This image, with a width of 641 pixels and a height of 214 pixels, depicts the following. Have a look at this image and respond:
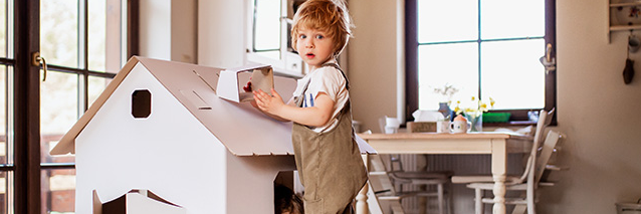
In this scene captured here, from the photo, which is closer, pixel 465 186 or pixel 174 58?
pixel 174 58

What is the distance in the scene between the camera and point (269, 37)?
168 inches

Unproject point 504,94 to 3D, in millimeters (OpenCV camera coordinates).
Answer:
(1381, -90, 5675)

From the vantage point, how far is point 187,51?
3.89 meters

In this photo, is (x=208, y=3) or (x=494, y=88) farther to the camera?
(x=494, y=88)

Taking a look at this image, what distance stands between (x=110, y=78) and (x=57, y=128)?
1.45 feet

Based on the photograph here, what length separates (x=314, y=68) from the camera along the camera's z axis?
1780 millimetres

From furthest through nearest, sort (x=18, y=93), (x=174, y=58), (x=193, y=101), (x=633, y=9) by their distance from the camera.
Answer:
(x=633, y=9), (x=174, y=58), (x=18, y=93), (x=193, y=101)

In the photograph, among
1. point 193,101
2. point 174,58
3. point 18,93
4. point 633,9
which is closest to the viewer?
point 193,101

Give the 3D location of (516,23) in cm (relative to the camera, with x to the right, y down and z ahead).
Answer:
(147, -63, 568)

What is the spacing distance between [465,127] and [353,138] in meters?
2.54

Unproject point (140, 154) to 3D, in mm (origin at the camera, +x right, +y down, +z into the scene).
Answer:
(-394, 103, 1633)

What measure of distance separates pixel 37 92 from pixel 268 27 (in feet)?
5.17

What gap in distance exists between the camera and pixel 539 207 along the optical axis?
550 centimetres

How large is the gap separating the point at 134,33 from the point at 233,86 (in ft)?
7.39

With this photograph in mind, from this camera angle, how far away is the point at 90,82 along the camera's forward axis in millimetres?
3362

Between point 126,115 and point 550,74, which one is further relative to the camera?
point 550,74

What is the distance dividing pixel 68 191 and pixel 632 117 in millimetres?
3824

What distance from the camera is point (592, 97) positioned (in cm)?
530

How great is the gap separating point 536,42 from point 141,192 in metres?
3.98

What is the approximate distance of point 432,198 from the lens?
5692 mm

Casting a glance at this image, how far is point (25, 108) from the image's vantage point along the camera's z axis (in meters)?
2.95

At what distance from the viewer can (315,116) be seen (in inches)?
65.0
